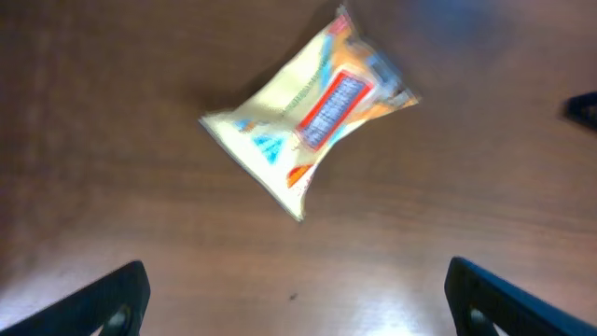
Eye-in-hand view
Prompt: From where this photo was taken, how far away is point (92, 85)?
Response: 30.6 cm

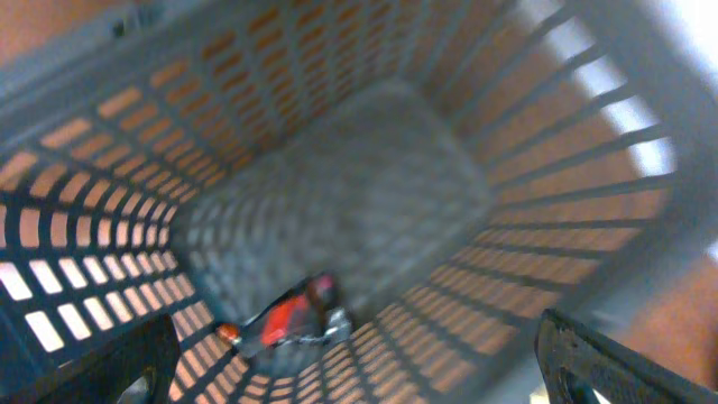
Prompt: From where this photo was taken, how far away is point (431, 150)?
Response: 45.4 cm

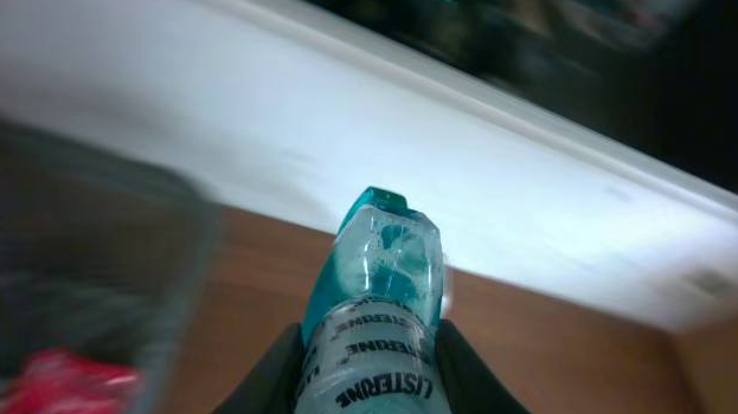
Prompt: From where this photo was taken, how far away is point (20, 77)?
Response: 54.8 cm

